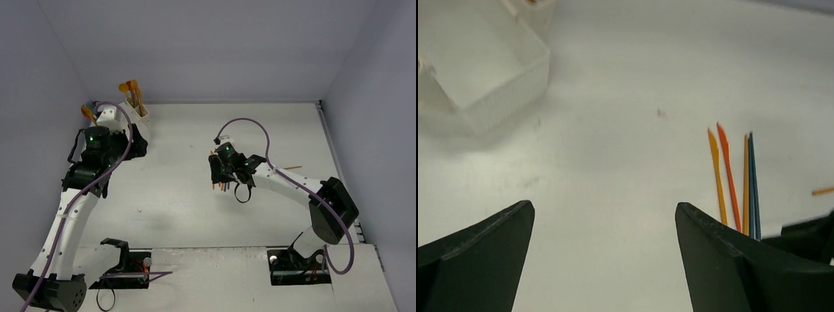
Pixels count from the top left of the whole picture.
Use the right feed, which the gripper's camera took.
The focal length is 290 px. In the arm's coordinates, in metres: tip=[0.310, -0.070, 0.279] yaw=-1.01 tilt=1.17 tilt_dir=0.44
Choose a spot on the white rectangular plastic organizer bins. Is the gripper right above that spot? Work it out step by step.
White rectangular plastic organizer bins: at (506, 102)
Going straight down, the gripper lands at: (557, 236)
Error right in the image ≈ -0.078 m
Error up in the image ≈ 0.155 m
Image right, in the arm's axes = (cos(yaw), sin(yaw)) = (cos(-1.01), sin(-1.01)) = (0.532, -0.847)
Image up, in the arm's axes = (-sin(yaw), cos(yaw)) = (0.847, 0.532)
Move = error right · image right + error up · image up = -0.078 · (0.532, -0.847) + 0.155 · (0.847, 0.532) = (0.090, 0.149) m
Target = tip + move = (0.310, -0.070) + (0.090, 0.149) = (0.400, 0.079) m
Length of the move = √(0.090² + 0.149²) = 0.174 m
Lined up (within 0.02 m)? 0.174 ≥ 0.02, so no
